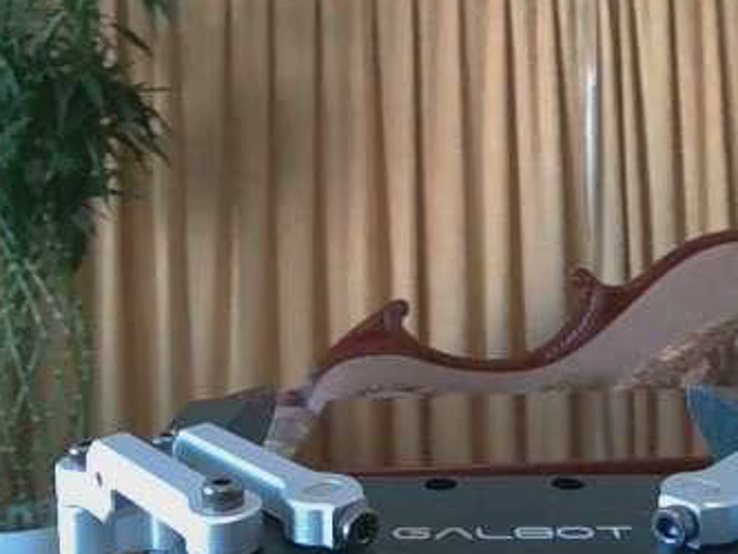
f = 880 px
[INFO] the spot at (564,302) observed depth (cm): 314
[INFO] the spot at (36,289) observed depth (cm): 254
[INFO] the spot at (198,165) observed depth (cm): 323
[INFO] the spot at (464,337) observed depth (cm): 319
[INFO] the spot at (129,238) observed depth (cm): 325
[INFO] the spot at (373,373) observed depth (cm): 258
